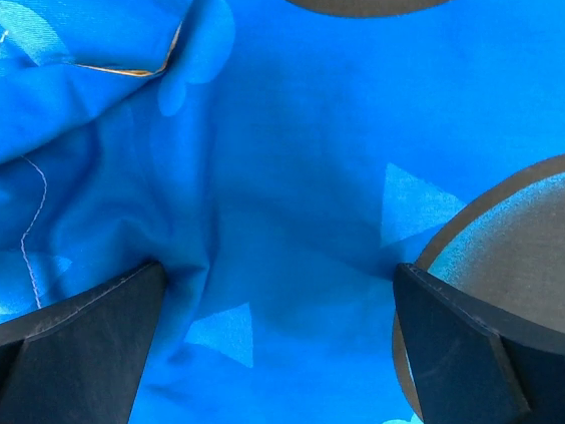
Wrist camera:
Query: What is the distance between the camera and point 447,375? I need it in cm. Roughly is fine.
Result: In this image, the depth of point 447,375 is roughly 10 centimeters.
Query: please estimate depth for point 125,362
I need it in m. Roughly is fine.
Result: Point 125,362 appears at a camera distance of 0.12 meters.
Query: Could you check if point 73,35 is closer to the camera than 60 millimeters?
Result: No
